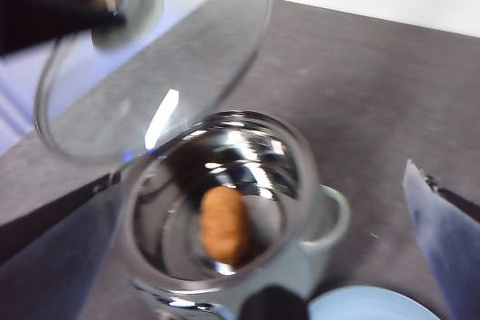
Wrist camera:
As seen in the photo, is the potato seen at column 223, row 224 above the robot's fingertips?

no

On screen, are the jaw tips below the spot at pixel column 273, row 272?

no

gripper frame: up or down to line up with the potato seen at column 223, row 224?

down

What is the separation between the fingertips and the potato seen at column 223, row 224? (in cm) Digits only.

34.8

